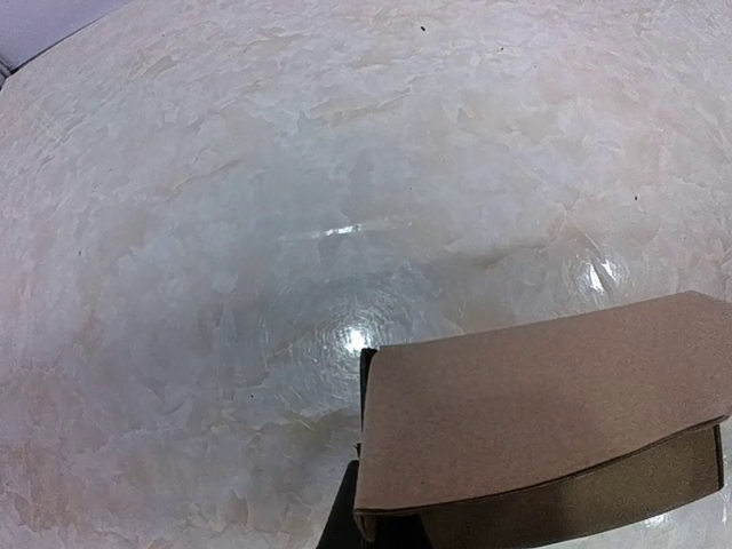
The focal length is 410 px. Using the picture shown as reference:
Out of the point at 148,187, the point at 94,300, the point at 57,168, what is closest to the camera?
the point at 94,300

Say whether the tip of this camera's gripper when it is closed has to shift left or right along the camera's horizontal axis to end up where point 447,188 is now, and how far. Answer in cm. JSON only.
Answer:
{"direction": "right", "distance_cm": 4.7}

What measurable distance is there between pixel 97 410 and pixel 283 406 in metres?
0.134

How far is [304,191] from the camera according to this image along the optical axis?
0.246 metres

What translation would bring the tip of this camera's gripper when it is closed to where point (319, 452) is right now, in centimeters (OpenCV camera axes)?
(-2.6, 4.1, 10.1)

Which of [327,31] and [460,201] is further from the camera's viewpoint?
[327,31]

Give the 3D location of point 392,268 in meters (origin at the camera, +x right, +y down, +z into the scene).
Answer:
(0.014, -0.004, 0.224)

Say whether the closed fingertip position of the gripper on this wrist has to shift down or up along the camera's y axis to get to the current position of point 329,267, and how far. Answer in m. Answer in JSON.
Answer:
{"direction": "up", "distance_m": 0.055}

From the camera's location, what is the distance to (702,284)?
7.74 inches

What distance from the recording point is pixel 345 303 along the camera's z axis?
0.220m

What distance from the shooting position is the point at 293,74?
0.282 metres

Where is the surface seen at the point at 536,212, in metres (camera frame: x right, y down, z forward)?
(0.101, -0.038, 0.225)

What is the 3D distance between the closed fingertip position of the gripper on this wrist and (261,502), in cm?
13.2

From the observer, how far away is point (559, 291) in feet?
0.683

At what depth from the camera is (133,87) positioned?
30.9cm

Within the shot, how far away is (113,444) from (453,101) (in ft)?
1.052

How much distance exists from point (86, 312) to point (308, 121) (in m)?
0.208

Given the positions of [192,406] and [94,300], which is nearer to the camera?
[192,406]

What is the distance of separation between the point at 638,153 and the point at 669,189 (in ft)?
0.109

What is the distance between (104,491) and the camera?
197mm

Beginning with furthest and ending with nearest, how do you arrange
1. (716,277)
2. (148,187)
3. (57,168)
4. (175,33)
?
(175,33) → (57,168) → (148,187) → (716,277)

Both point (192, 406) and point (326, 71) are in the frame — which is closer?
point (192, 406)

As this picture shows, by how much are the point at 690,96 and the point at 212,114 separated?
1.304ft

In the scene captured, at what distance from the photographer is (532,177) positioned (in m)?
0.232

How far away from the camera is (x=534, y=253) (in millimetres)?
217

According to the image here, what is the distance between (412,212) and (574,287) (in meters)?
0.104

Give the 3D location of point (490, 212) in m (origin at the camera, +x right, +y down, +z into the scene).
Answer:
(0.072, -0.037, 0.228)
